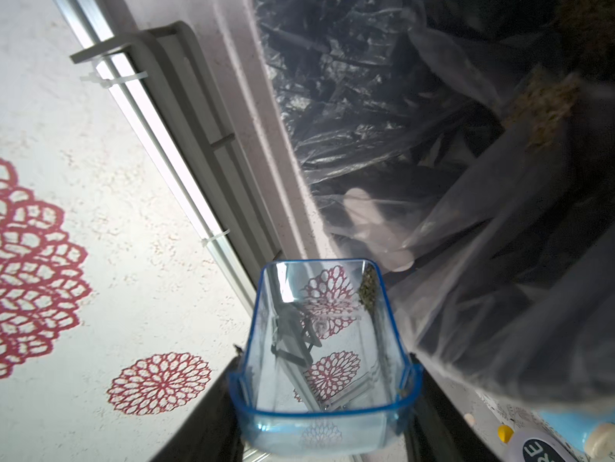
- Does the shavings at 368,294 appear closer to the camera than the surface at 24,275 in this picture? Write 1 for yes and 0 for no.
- 1
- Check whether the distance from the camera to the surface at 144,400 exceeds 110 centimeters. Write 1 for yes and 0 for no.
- 0
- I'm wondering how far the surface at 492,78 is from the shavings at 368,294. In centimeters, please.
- 13.9 centimeters
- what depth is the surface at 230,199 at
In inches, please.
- Maybe 10.3 inches.
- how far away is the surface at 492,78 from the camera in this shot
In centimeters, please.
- It's roughly 14.3 centimeters from the lens.
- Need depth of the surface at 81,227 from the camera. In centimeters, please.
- It's about 34.6 centimeters away.
